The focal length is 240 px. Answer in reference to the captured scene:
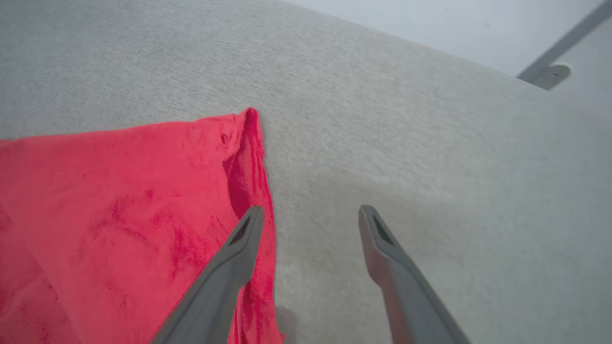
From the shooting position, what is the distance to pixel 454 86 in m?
0.253

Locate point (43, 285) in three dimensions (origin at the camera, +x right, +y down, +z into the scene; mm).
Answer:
(-202, 89, 170)

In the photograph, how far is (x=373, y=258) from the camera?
0.292 feet

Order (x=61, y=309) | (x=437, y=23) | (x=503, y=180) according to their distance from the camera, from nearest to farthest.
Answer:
(x=61, y=309) → (x=503, y=180) → (x=437, y=23)

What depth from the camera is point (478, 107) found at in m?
0.247

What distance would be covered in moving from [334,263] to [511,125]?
23.7 centimetres

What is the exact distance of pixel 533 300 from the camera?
0.640ft

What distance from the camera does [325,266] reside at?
7.54 inches

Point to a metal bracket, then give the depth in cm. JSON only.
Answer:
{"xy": [550, 77], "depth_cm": 38.9}

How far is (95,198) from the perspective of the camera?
186 mm

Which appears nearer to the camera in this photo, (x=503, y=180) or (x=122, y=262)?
(x=122, y=262)

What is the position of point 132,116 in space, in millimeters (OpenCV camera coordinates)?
(-165, -52, 224)

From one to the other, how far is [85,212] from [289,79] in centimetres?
21.2

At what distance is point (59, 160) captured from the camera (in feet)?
0.658

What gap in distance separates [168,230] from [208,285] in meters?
0.141

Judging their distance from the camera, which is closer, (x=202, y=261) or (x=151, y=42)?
(x=202, y=261)

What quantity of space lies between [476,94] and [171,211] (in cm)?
32.3

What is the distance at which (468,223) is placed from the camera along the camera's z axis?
20.9 cm
